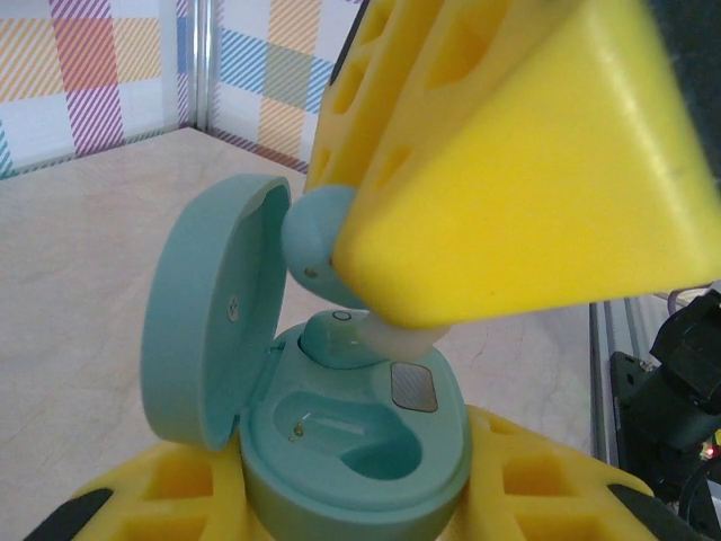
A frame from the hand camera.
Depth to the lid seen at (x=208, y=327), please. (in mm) 52 mm
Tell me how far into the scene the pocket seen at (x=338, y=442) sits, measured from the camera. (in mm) 71 mm
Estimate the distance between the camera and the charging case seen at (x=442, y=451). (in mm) 67 mm
